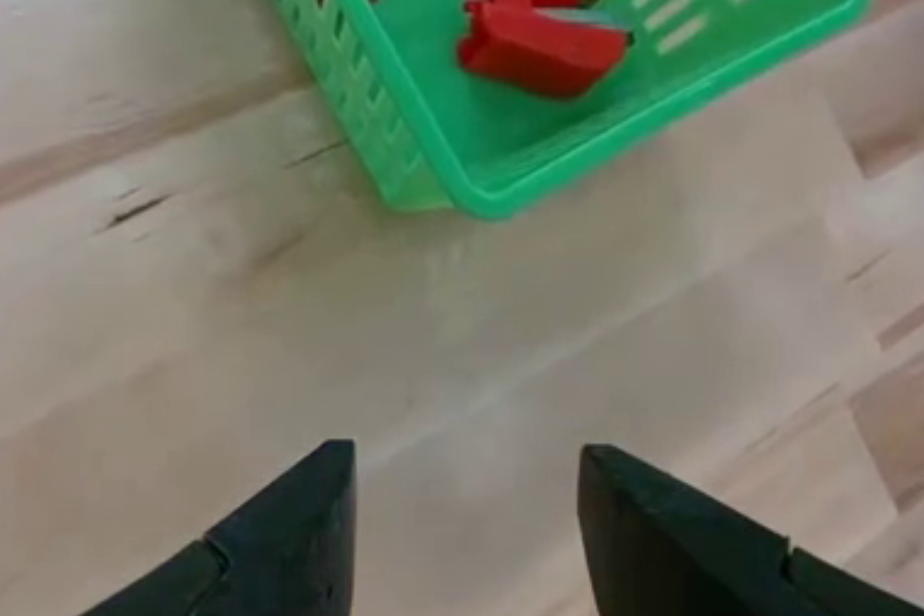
- the red stapler remover at 537,40 distance (gripper tips): 123 millimeters
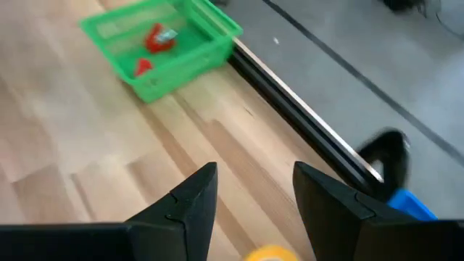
- the green slotted plastic basket at 191,57 distance (gripper tips): 187 millimeters
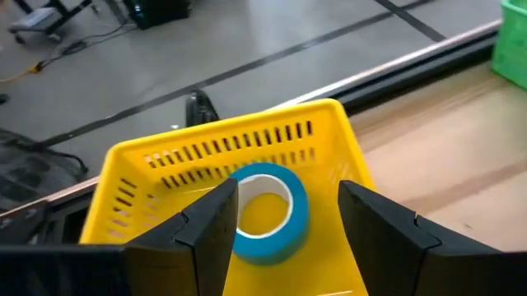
- the blue tape roll at 272,205 distance (gripper tips): 85 millimeters
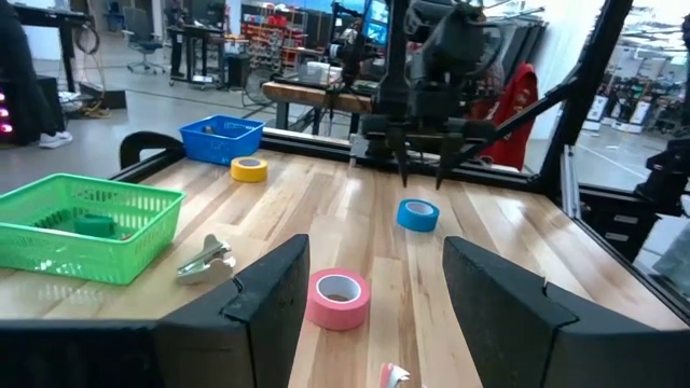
- the metal clawed staple remover at 203,260 distance (gripper tips): 301 millimeters
